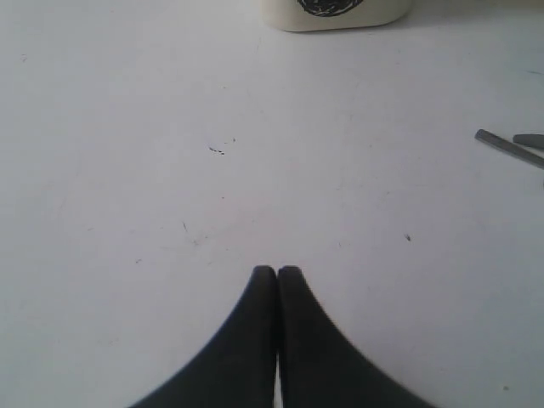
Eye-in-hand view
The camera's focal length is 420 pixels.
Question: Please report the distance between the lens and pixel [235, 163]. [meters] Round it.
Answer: 0.30 meters or so.

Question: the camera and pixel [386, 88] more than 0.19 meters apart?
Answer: Yes.

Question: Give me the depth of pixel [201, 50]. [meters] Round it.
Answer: About 0.41 meters from the camera.

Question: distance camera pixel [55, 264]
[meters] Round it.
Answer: Around 0.26 meters.

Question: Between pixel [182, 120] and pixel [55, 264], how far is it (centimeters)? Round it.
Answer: Best guess: 15 centimeters.

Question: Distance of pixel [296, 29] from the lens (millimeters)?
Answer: Maybe 408 millimeters.

